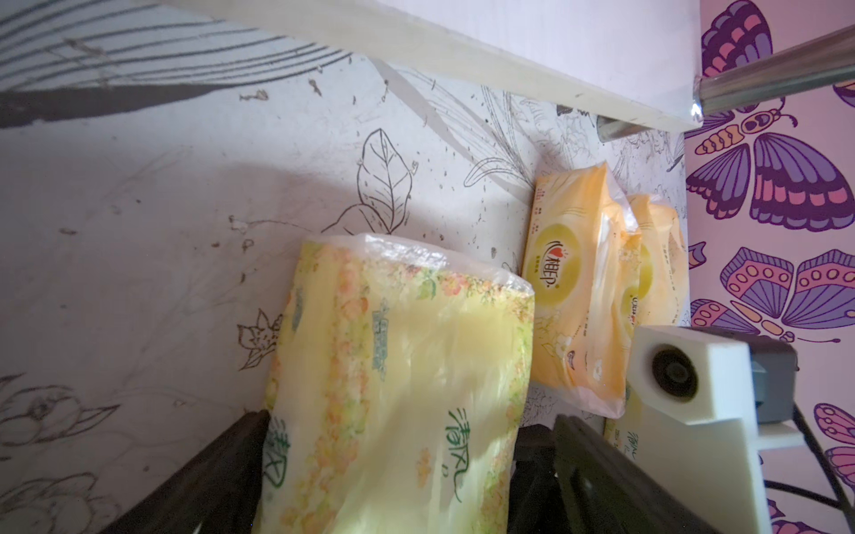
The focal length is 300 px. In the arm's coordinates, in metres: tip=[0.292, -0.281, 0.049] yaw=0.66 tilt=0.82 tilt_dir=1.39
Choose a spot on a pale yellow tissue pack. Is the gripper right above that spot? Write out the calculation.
Pale yellow tissue pack: pixel (402, 345)
Where the gripper would land: (414, 431)
Offset right in the image ≈ -0.008 m
Offset up in the image ≈ 0.027 m
Image right, in the arm's axes = (cos(yaw), sin(yaw)) = (cos(0.66), sin(0.66)) = (0.790, 0.613)
Image up, in the arm's axes = (-sin(yaw), cos(yaw)) = (-0.613, 0.790)
Move = offset right × image right + offset up × image up = -0.008 × (0.790, 0.613) + 0.027 × (-0.613, 0.790) = (-0.023, 0.016) m
Goal = tip + move = (0.292, -0.281) + (-0.023, 0.016) = (0.269, -0.265) m
Length of the move = √((-0.023)² + 0.016²) = 0.028 m
Lined up (within 0.02 m)? 0.028 ≥ 0.02, so no
